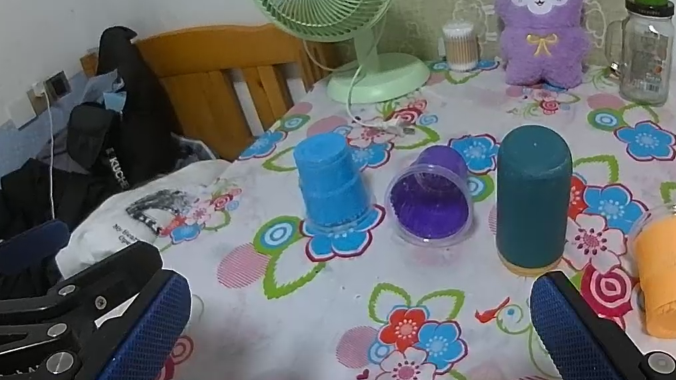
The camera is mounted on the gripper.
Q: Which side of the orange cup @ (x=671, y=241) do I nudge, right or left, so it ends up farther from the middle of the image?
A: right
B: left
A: B
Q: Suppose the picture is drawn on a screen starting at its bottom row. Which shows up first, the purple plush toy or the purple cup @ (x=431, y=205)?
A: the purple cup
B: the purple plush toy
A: A
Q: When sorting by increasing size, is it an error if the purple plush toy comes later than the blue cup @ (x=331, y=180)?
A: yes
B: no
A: B
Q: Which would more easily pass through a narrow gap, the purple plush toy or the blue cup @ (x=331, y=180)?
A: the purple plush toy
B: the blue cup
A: B
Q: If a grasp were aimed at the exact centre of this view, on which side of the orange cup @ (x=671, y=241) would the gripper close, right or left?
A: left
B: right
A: A
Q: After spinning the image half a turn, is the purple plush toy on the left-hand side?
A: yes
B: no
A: A
